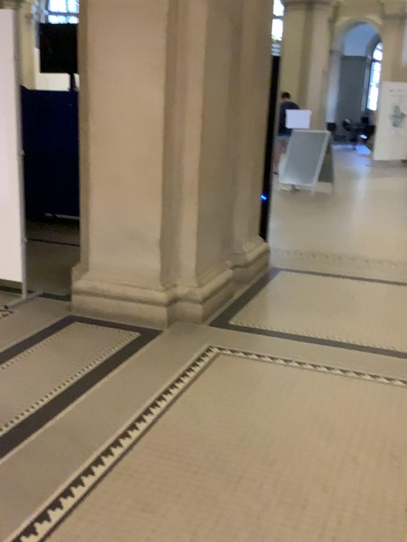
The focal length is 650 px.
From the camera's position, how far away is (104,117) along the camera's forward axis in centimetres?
408

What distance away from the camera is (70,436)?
9.18ft

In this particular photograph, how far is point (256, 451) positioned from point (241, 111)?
8.65 ft

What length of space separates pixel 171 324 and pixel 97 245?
0.72 meters

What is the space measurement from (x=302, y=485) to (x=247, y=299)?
7.72ft

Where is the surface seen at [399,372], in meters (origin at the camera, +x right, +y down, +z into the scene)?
(1.10, 0.57, 3.69)

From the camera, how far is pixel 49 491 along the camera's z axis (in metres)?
2.38

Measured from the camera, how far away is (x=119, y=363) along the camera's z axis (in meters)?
3.63

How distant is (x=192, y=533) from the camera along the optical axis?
220 centimetres

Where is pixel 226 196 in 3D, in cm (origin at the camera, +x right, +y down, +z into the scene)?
(16, -53, 463)

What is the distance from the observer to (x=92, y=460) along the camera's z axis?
8.49 ft

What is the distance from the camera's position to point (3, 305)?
448 cm

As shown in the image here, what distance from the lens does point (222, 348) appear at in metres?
3.90

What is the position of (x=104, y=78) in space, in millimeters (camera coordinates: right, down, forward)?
(-615, -1197, 4026)

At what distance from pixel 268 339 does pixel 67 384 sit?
4.46ft

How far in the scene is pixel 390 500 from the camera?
2462 mm
